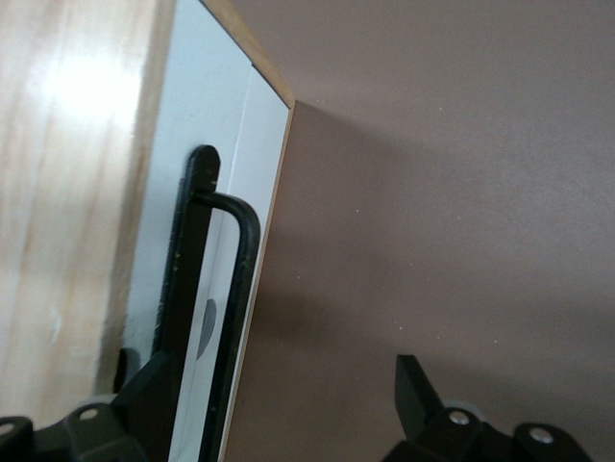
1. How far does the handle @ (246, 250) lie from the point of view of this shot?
~16.8 centimeters.
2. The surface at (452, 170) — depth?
~30.7 centimeters.
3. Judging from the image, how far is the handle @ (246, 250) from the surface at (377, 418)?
~24.5 centimeters.
